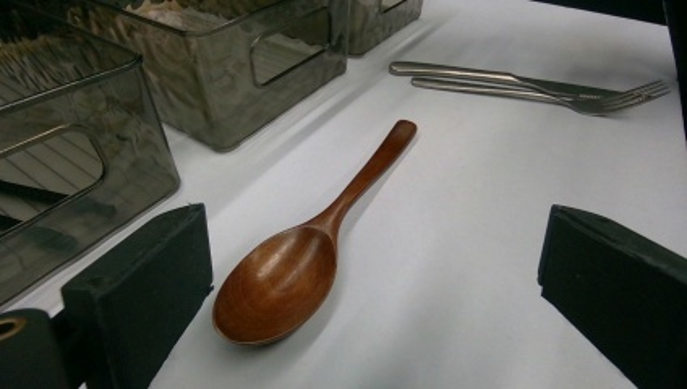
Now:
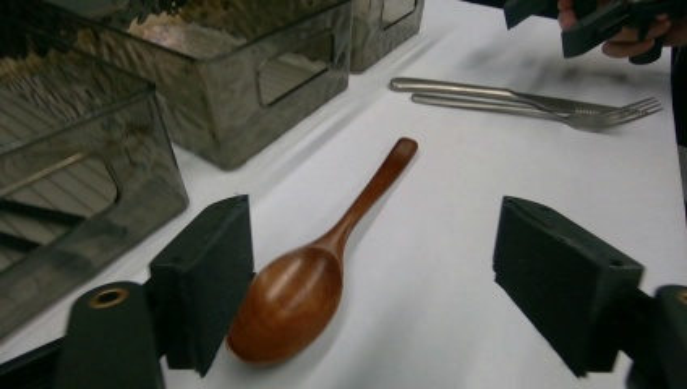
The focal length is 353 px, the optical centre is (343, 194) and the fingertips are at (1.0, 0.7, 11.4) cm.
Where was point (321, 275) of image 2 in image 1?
[315, 256]
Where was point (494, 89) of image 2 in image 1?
[496, 74]
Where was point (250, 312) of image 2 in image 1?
[240, 291]
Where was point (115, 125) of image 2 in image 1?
[99, 97]
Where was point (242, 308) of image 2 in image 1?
[231, 289]
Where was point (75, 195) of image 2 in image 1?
[57, 171]
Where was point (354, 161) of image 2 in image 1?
[351, 143]
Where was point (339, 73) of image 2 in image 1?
[337, 56]
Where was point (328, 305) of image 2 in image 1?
[321, 286]
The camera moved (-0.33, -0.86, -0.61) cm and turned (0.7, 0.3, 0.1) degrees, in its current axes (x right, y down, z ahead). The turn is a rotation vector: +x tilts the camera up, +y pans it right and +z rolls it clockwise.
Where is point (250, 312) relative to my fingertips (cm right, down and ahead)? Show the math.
Same point in image 1: (240, 291)
Lens distortion: small
With the camera's turn undone = (240, 291) rotated by (-0.7, -0.3, -0.1) degrees = (238, 296)
Disparity in y = 296 − 312 = -16 px
Pixels from centre = 296 − 194 = 102 px
Depth = (focal length × move down − pixels from centre × move ahead) / disparity = (353 × (-0.86) − 102 × (-0.61)) / (-16) = (-303.58 − (-62.22)) / (-16) = -241.36 / (-16) = 15.1 cm
Right of the camera = (x − centre x) × depth / focal length = (250 − 343) × 15.1 / 353 = -4.0 cm
Down from the camera = (y − centre y) × depth / focal length = (312 − 194) × 15.1 / 353 = 5.0 cm
From the fingertips = (right, down, depth) − fingertips = (-4.0, 5.0, 15.1) − (1.0, 0.7, 11.4) = (-5.0, 4.3, 3.7) cm
Is that point where the fingertips would close? no
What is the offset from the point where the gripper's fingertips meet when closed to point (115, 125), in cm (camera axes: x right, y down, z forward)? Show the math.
Same point in image 1: (99, 97)
Lens distortion: small
With the camera's turn undone = (99, 97) rotated by (-0.7, -0.3, -0.1) degrees = (97, 102)
Disparity in y = 102 − 125 = -23 px
Pixels from centre = 102 − 194 = -92 px
Depth = (focal length × move down − pixels from centre × move ahead) / disparity = (353 × (-0.86) − (-92) × (-0.61)) / (-23) = (-303.58 − 56.12) / (-23) = -359.7 / (-23) = 15.6 cm
Right of the camera = (x − centre x) × depth / focal length = (115 − 343) × 15.6 / 353 = -10.1 cm
Down from the camera = (y − centre y) × depth / focal length = (125 − 194) × 15.6 / 353 = -3.0 cm
From the fingertips = (right, down, depth) − fingertips = (-10.1, -3.0, 15.6) − (1.0, 0.7, 11.4) = (-11.1, -3.7, 4.2) cm
Is that point where the fingertips would close? no
